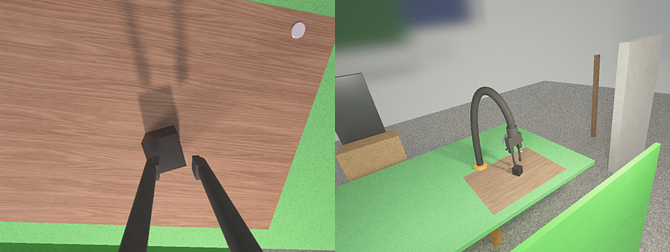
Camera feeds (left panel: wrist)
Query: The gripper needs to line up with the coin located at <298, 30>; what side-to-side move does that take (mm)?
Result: 179 mm to the right
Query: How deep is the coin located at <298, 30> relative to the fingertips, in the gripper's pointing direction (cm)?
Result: 8.0 cm
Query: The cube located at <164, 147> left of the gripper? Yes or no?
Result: yes
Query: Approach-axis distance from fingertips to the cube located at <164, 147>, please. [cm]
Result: 2.4 cm
